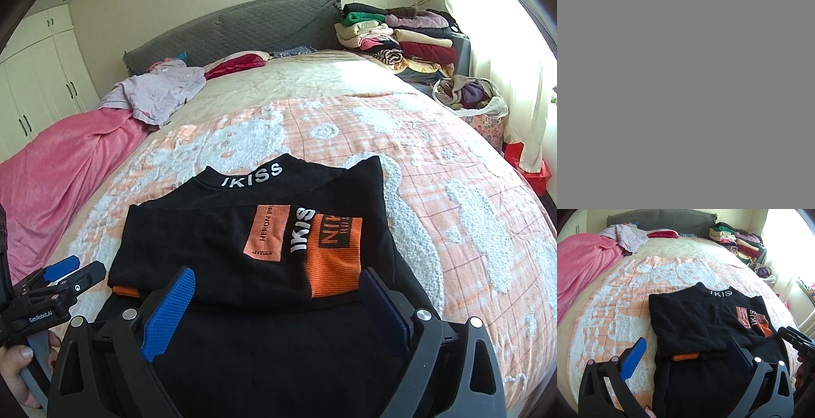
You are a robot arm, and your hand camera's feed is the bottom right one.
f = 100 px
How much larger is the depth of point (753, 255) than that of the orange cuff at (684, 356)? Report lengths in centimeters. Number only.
111.9

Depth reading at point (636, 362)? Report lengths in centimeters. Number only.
8.2

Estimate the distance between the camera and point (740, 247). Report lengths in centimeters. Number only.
123.7

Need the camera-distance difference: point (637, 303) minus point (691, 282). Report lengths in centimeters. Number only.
-10.2

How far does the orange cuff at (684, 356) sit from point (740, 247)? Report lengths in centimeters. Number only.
183.4

